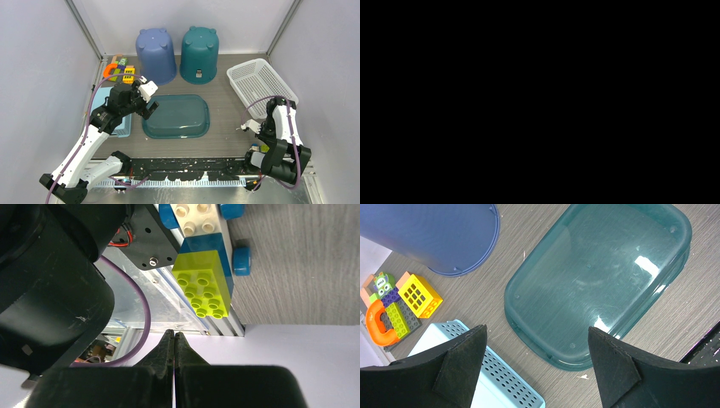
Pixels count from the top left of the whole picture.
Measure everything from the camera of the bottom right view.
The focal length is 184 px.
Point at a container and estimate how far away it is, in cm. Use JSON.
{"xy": [602, 276], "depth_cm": 36.3}
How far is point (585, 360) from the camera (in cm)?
35.7
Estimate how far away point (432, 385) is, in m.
0.074
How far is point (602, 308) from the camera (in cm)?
35.6
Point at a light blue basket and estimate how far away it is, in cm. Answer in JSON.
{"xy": [487, 382], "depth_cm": 32.3}
